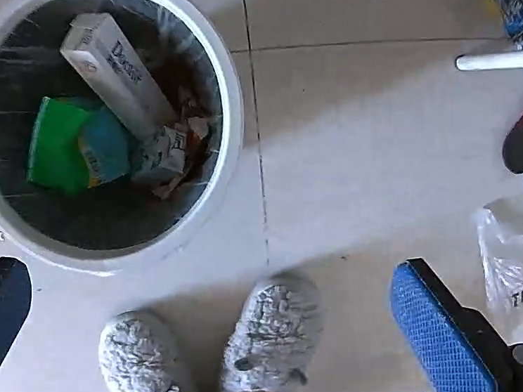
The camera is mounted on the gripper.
Operator: Which is smaller in real life, the white round trash bin near <113, 226> or the white carton near <98, 48>?
Robot: white carton
Operator: In this photo, which way must the white round trash bin near <113, 226> travel vertically to reach the white carton near <98, 48>: up or down?
Robot: up
Operator: Horizontal centring check: should the white carton near <98, 48> move left or right, with the camera held still?
Robot: right
